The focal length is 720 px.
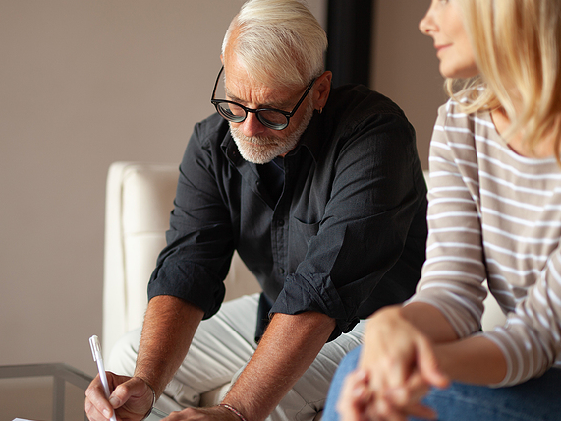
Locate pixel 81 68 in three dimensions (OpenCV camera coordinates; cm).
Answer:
(-71, -50, 256)

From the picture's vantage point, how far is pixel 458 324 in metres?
0.80

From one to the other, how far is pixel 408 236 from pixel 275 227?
279 millimetres

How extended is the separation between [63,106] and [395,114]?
1.53 metres

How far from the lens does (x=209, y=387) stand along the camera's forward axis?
1569mm

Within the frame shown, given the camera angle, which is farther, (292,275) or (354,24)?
(354,24)

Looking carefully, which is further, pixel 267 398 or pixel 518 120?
pixel 267 398

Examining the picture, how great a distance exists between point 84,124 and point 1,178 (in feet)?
1.13

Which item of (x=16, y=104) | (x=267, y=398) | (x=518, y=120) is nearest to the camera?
(x=518, y=120)

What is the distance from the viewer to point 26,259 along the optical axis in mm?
2543

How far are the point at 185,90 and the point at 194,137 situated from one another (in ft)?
3.94

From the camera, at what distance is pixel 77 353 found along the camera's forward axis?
8.78 feet

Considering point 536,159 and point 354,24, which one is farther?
point 354,24

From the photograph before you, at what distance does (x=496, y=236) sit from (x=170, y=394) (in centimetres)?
93

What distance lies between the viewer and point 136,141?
2.69m

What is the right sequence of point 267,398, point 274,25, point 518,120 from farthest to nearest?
point 274,25, point 267,398, point 518,120

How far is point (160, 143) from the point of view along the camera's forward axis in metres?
2.73

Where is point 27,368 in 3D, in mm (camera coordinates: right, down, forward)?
(-521, 324, 1478)

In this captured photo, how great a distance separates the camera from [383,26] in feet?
9.33

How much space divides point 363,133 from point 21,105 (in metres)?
1.56

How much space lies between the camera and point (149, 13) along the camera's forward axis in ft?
8.71

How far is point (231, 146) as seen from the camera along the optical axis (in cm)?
149

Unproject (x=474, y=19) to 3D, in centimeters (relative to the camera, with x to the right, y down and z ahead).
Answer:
(21, -21, 78)
